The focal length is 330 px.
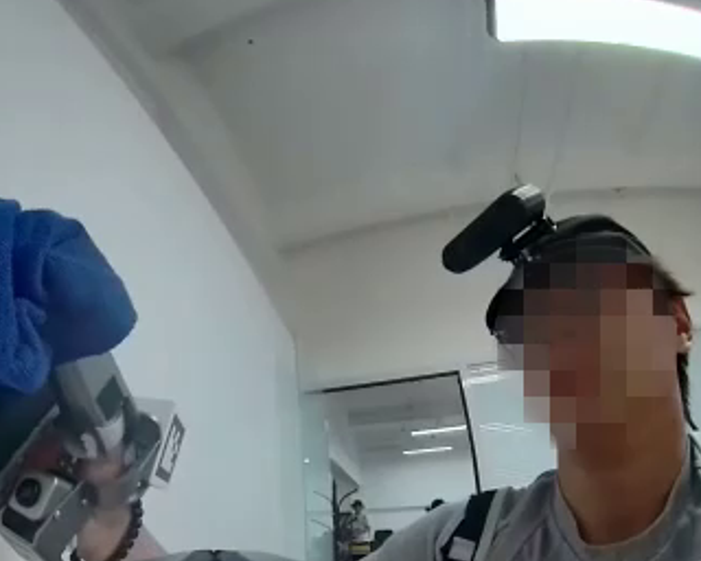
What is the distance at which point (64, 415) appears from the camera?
0.383ft

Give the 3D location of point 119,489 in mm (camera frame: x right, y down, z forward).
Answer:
(-134, 123, 137)

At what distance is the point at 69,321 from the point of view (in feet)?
0.301

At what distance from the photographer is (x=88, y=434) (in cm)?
12.2

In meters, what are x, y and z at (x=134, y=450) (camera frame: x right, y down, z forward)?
(-0.128, 0.100, 0.152)

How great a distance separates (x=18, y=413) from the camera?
0.103 m

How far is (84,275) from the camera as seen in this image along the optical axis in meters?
0.096

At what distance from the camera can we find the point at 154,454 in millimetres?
168

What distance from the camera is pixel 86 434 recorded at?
12.2 centimetres

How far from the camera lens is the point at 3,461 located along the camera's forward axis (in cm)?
8.8

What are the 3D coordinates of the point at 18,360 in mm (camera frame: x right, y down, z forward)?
(-107, 19, 71)

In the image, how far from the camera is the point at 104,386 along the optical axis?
0.131 metres
